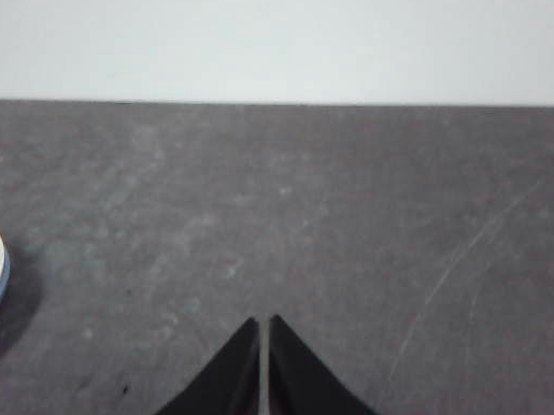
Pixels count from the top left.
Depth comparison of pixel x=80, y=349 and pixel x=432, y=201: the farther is pixel x=432, y=201.
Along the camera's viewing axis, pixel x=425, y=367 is 28.1 centimetres out.
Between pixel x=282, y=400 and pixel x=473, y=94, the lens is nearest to pixel x=282, y=400.
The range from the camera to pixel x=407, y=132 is 60.3 centimetres.
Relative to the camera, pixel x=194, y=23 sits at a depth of 66.2 centimetres.
